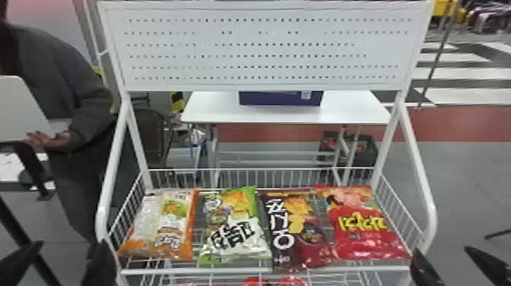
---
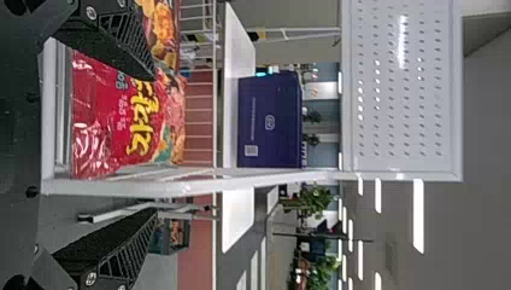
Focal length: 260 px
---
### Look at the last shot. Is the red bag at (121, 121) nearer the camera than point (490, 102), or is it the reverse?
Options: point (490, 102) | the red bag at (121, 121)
the red bag at (121, 121)

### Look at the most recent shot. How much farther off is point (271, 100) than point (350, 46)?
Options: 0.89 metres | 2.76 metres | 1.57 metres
0.89 metres

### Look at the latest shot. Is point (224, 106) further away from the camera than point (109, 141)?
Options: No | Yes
Yes

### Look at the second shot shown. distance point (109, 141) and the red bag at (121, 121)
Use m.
0.03 metres

